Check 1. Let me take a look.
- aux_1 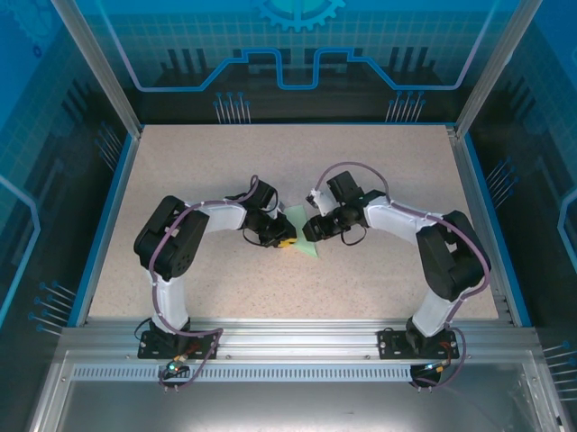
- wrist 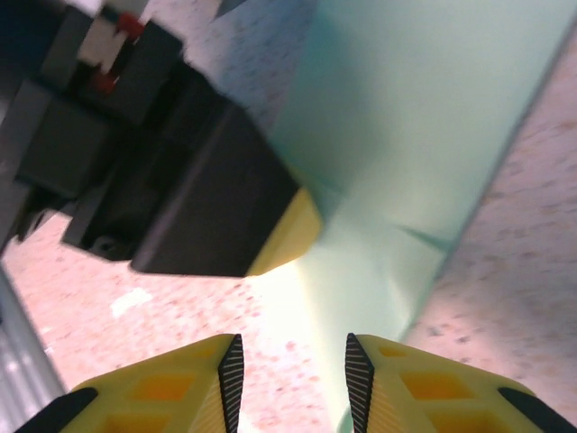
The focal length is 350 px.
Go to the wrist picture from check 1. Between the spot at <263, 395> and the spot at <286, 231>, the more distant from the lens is the spot at <263, 395>.
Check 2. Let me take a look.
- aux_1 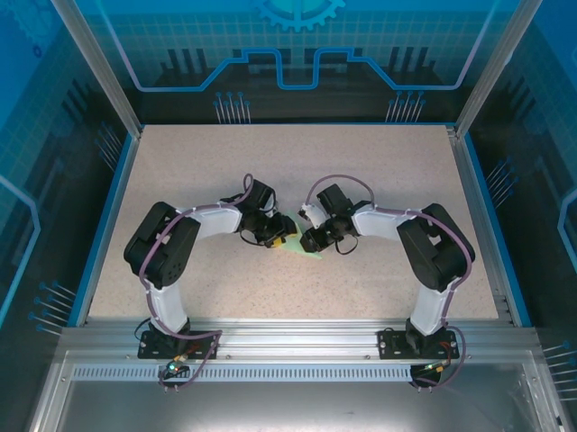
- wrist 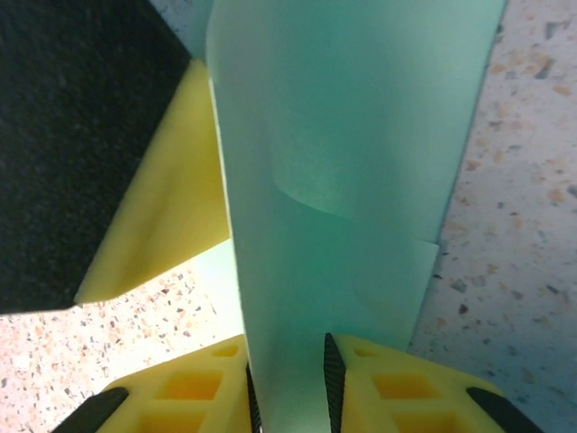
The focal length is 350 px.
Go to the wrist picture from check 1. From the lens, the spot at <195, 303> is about eight inches away.
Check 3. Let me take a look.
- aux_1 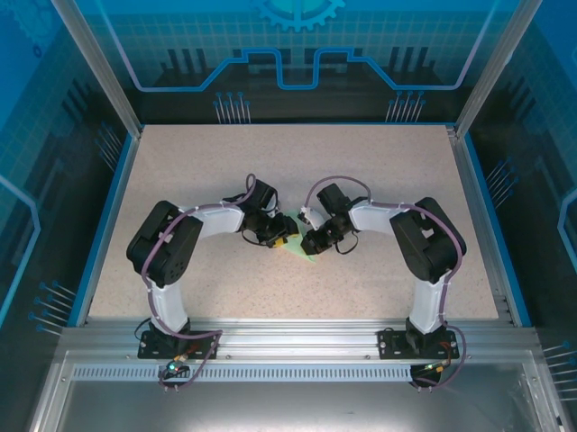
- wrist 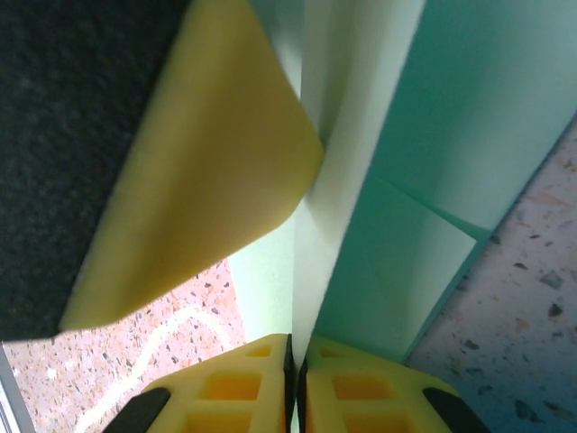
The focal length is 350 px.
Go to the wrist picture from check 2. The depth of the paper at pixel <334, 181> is four inches.
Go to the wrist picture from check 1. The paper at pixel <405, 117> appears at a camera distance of five inches.
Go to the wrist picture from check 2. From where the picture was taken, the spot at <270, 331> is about three inches away.
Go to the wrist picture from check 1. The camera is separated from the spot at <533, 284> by five inches.
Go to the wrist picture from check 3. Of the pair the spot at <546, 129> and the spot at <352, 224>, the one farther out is the spot at <352, 224>.
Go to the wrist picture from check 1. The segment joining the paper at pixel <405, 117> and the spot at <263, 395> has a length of six inches.
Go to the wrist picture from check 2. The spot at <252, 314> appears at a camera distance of three inches.
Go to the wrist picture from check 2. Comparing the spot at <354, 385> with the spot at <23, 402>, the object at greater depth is the spot at <23, 402>.
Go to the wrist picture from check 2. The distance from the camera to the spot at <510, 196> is three inches.
